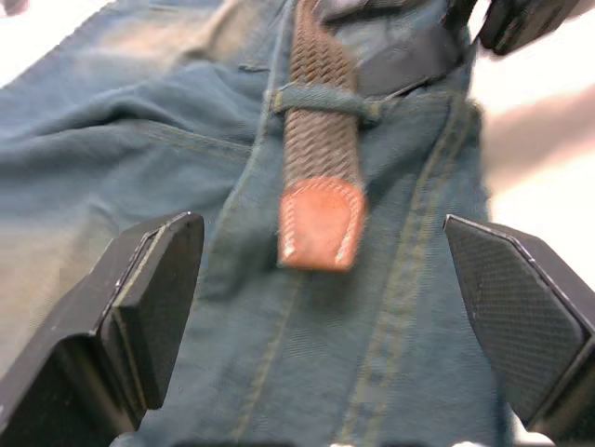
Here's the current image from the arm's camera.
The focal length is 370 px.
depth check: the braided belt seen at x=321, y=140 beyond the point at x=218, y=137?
No
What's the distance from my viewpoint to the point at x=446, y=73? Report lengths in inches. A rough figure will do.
9 in
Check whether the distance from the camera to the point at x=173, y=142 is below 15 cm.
No
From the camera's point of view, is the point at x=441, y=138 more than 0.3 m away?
No
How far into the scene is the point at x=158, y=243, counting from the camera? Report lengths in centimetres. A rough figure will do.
7 cm
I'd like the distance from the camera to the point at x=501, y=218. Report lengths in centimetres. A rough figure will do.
19 cm
